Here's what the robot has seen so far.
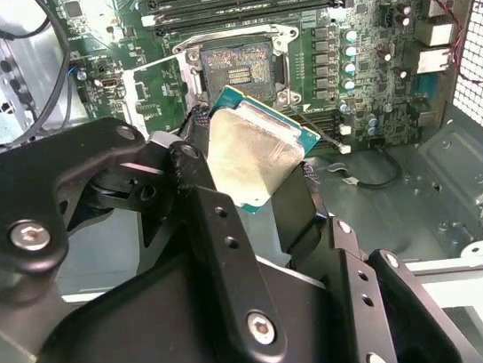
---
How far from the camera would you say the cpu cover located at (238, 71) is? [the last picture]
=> about 29.4 centimeters
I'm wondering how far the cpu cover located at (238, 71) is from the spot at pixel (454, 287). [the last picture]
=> about 22.2 centimeters
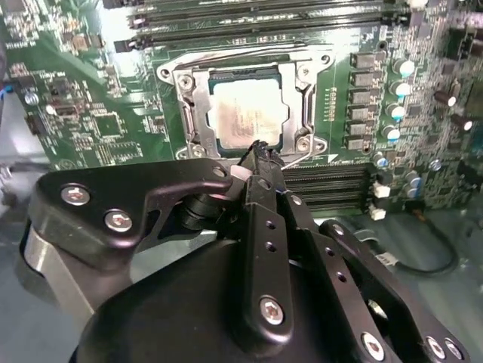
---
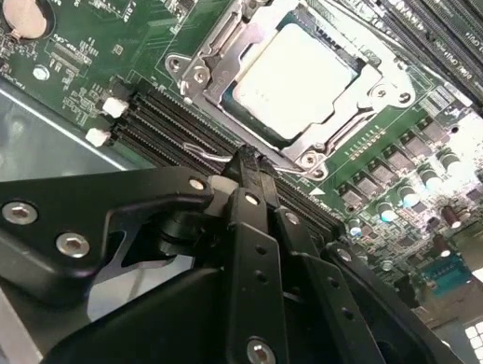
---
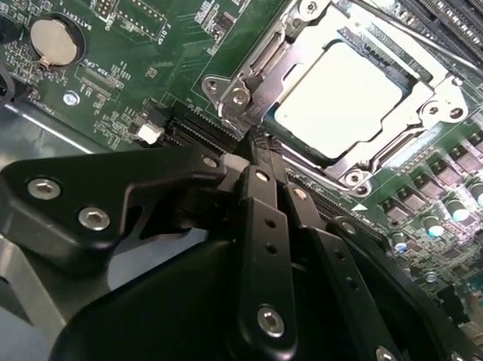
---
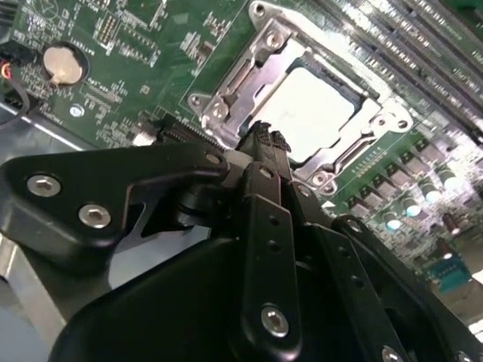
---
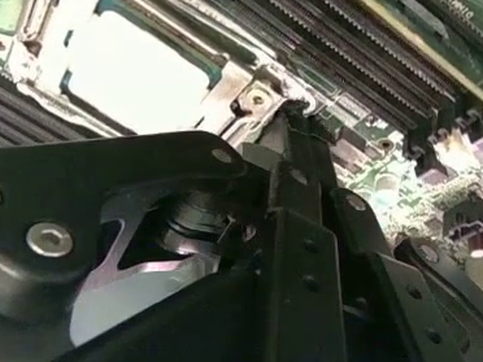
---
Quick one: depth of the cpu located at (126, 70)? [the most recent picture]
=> about 16.6 centimeters
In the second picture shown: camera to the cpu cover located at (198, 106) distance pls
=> about 18.1 centimeters
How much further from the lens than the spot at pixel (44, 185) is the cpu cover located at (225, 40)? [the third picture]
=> about 8.5 centimeters
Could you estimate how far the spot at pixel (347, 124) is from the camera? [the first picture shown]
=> about 31.3 centimeters
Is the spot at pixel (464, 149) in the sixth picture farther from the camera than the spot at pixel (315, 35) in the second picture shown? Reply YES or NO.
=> NO
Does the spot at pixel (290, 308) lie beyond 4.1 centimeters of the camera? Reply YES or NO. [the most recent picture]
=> YES
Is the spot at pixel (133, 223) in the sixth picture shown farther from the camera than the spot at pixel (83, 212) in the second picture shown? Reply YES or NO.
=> YES
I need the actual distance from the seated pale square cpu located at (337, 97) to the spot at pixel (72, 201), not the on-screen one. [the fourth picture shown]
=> about 11.3 centimeters
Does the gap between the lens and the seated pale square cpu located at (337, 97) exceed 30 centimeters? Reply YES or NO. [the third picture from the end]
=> NO
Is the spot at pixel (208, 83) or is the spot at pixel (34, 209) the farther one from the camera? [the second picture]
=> the spot at pixel (208, 83)
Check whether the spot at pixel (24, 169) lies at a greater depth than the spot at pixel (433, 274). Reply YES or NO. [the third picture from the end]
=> NO
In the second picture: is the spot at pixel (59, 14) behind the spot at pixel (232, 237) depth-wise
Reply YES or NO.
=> YES
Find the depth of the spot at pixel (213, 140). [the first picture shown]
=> about 14.2 centimeters
